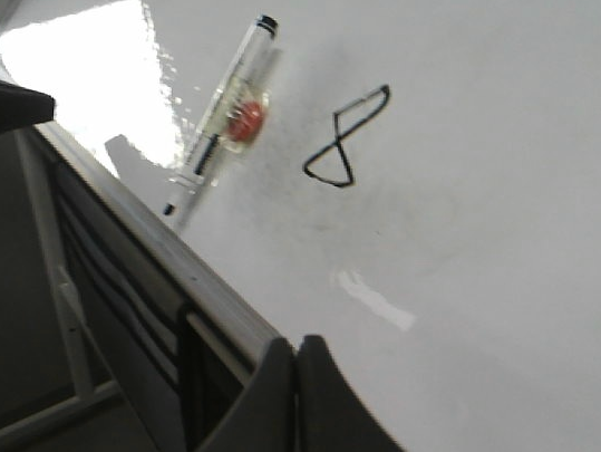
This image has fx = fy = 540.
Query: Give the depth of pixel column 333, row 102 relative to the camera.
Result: It's roughly 31.1 centimeters from the lens.
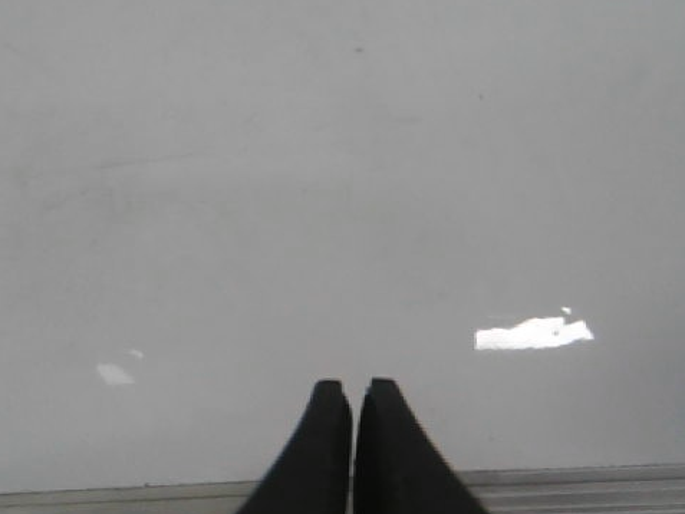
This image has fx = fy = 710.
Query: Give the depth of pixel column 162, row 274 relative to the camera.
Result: It's roughly 16.8 centimeters from the lens.
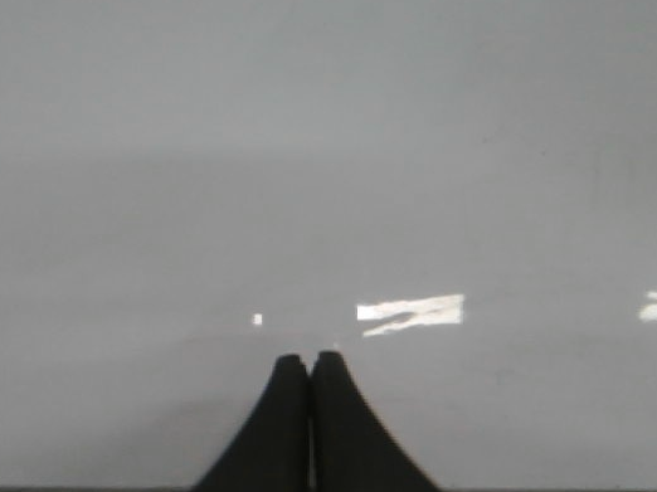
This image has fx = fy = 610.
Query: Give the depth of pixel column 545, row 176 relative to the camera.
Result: It's roughly 15.3 centimeters from the lens.
